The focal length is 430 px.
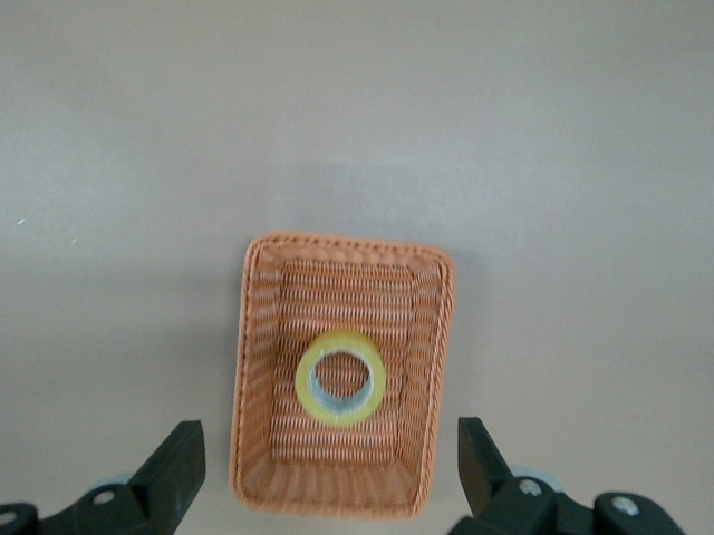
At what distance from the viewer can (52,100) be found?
522 mm

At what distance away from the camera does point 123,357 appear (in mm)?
549

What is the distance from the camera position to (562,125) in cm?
53.3

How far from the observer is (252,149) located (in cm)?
53.0

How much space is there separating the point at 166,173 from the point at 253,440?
0.346 metres

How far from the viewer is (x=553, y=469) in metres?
0.571

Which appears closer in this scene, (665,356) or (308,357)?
(308,357)

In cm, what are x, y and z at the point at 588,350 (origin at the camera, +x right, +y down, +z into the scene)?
(29.8, 10.6, 55.9)

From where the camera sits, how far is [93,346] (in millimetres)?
547

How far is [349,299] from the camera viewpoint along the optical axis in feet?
1.787

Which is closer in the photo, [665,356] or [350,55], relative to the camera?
[350,55]

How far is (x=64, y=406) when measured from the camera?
55.2 centimetres

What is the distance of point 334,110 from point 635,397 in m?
0.538

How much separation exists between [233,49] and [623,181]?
510mm

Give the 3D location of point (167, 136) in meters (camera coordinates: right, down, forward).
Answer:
(-0.236, -0.163, 0.527)

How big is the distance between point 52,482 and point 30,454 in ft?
0.152

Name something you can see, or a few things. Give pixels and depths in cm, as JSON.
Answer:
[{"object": "basket", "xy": [261, 368], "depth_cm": 52.7}, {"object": "tape", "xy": [340, 415], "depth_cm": 53.0}]
